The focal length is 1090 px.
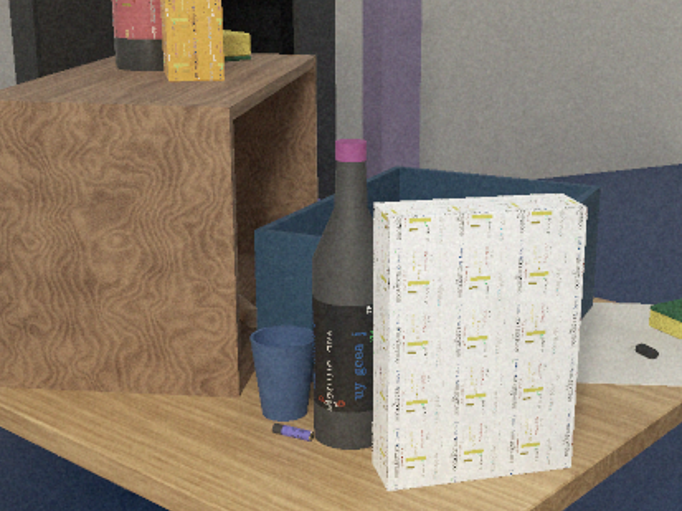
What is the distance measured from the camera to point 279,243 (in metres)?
1.217

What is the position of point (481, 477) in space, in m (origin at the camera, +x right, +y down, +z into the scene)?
(0.132, 0.208, 1.014)

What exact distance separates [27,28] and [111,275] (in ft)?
5.096

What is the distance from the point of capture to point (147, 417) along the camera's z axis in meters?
1.160

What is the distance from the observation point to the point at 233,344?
46.81 inches

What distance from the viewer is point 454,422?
992mm

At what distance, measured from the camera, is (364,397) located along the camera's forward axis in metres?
1.066

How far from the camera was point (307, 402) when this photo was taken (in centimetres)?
115.8

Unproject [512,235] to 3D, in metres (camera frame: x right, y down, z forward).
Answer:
(0.151, -0.018, 0.953)

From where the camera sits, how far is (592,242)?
1.438m

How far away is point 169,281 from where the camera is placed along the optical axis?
1179 millimetres

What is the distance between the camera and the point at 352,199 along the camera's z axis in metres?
1.031

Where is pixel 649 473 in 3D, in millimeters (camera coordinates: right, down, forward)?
(710, 502, 2453)

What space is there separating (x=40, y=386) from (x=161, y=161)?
298 millimetres

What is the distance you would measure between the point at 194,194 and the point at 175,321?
5.65 inches
